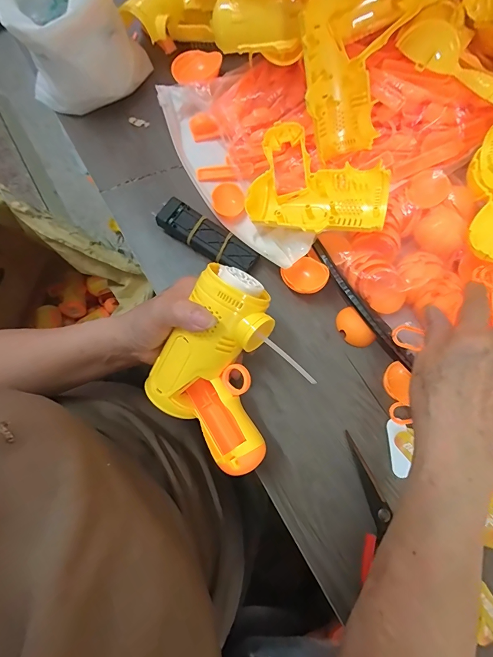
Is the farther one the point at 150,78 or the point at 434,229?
the point at 150,78

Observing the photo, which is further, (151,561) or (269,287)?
(269,287)

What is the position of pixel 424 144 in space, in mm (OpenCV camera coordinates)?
(175, -181, 340)

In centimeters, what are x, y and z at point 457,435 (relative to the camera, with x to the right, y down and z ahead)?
(13.8, 7.0, 22.6)

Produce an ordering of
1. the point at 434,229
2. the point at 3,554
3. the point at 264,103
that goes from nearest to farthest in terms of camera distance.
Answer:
the point at 3,554
the point at 434,229
the point at 264,103

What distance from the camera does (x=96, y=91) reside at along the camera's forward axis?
37.3 cm

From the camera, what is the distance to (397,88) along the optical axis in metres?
0.333

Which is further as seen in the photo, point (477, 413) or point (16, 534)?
point (477, 413)

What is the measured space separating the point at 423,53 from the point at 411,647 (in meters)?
0.454

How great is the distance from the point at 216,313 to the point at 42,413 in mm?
136

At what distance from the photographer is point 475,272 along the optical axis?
31.5 centimetres

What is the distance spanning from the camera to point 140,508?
0.761 ft

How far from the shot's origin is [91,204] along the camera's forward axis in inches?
47.10

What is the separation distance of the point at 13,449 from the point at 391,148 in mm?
405

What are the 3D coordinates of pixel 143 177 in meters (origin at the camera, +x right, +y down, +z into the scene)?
(-0.116, -0.171, 0.391)

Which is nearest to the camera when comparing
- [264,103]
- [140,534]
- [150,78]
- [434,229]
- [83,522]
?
[83,522]

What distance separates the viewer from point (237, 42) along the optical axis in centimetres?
33.6

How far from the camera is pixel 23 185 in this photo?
3.909 feet

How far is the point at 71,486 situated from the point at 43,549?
36mm

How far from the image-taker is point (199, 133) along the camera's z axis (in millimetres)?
394

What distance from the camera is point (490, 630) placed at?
282mm

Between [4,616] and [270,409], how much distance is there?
0.750ft

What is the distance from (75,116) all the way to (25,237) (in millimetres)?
477
